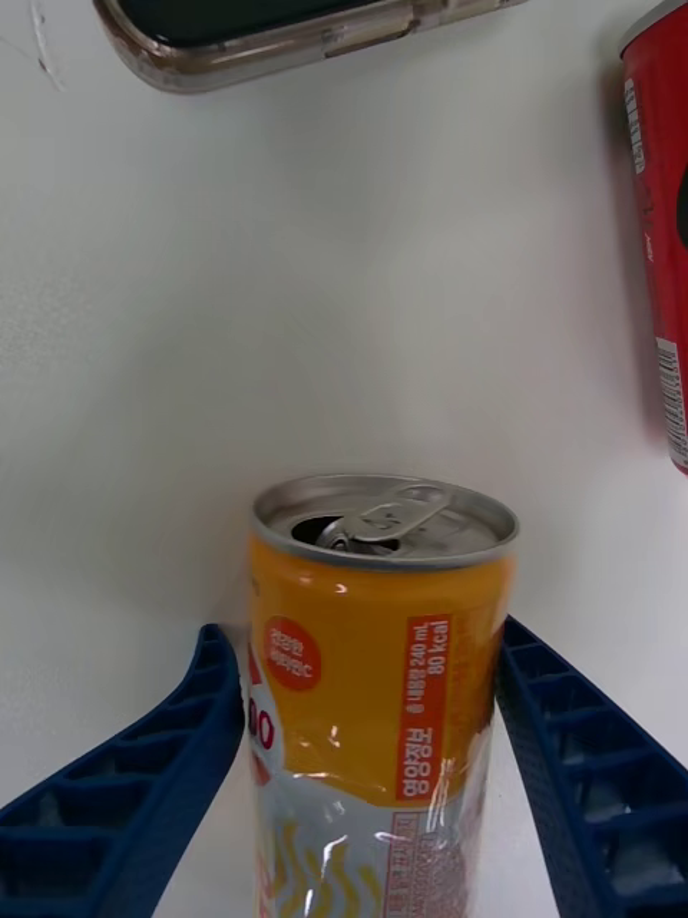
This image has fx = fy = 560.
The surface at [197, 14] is 38 millimetres above the tabletop.
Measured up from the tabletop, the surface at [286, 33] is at 37 millimetres.
